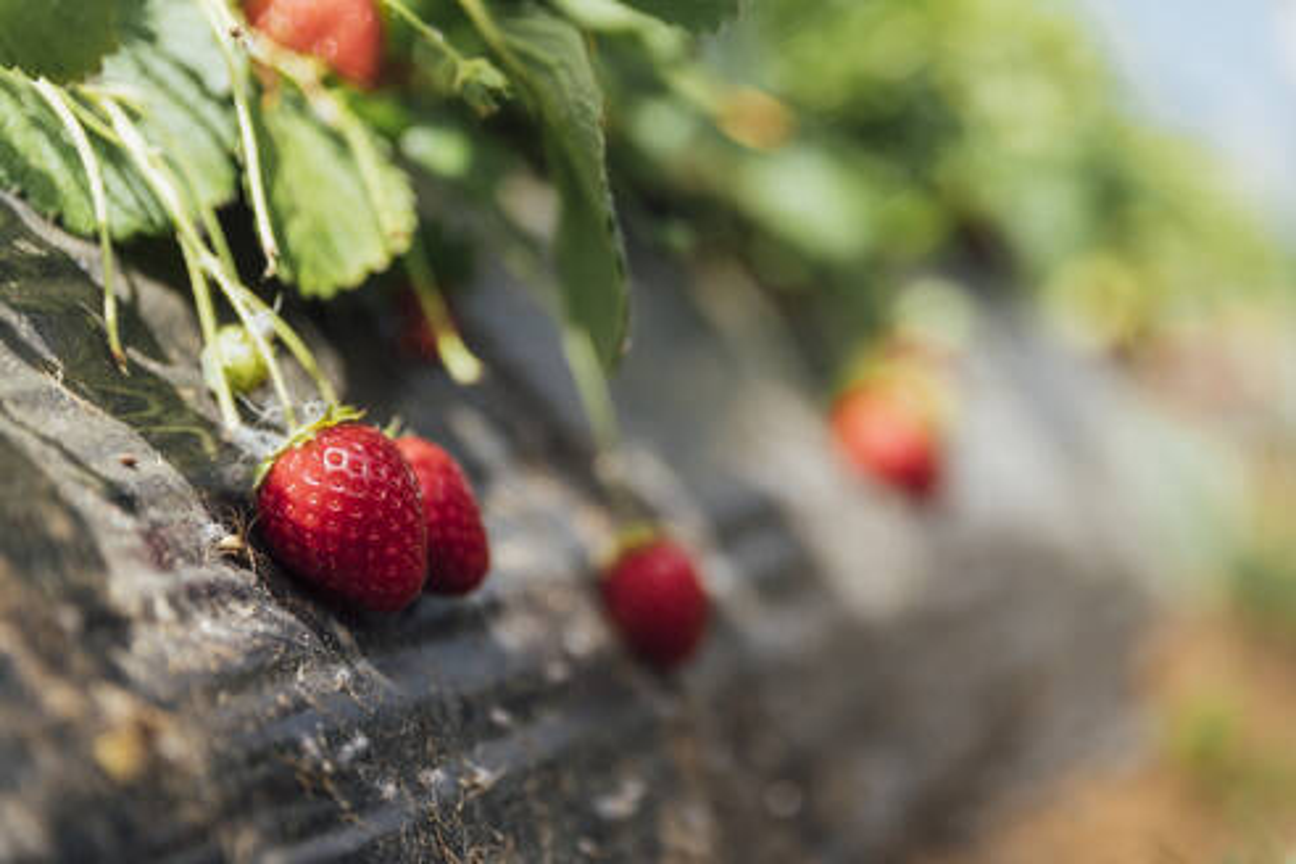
range to the ripe red strawberry near [346, 517] (cm)	31.1
distance from the surface at [320, 578] to the green stalk near [196, 251] (cm)	6.6
distance camera to the green stalk near [196, 251] (cm)	31.9
